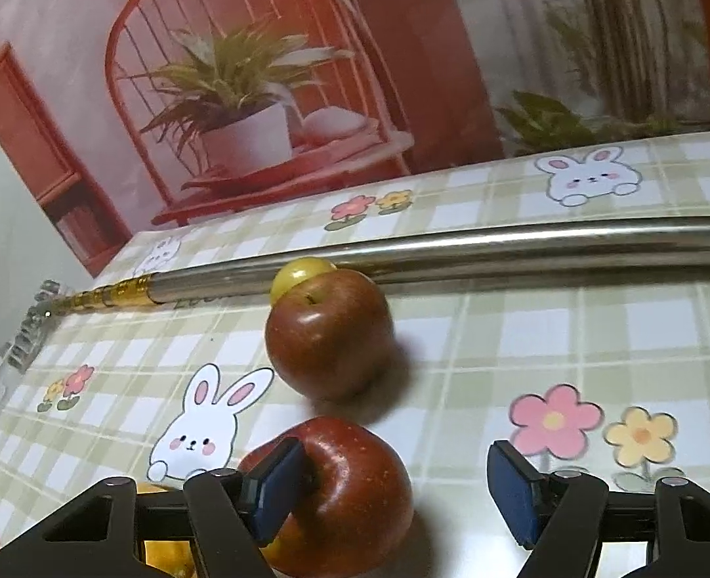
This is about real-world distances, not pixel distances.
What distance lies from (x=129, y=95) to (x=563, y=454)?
738 mm

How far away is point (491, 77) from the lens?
537mm

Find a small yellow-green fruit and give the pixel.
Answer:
(299, 275)

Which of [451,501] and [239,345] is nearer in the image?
[451,501]

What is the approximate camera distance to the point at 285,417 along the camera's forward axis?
0.267m

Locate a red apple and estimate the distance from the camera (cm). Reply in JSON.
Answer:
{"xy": [348, 502], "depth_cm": 13.3}

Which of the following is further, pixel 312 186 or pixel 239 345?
pixel 312 186

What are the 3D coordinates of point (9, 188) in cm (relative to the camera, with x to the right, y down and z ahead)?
(-95.8, -29.8, 108.9)

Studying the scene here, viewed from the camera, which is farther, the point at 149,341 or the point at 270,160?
the point at 270,160

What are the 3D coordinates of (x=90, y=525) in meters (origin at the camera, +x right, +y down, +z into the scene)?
(-0.048, 0.040, 0.071)

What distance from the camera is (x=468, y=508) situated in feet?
0.595

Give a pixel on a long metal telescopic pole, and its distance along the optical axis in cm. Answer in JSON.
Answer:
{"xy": [551, 249], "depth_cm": 24.7}

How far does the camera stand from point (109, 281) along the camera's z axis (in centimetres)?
57.4

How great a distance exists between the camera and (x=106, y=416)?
346mm

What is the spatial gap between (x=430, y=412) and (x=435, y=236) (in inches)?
4.27

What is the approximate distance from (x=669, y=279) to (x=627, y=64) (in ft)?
1.272

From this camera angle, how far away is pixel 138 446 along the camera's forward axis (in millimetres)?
300

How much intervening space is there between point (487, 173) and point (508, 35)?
0.235 meters

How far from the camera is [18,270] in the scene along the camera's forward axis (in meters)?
1.188

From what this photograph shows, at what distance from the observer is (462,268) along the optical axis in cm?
27.9
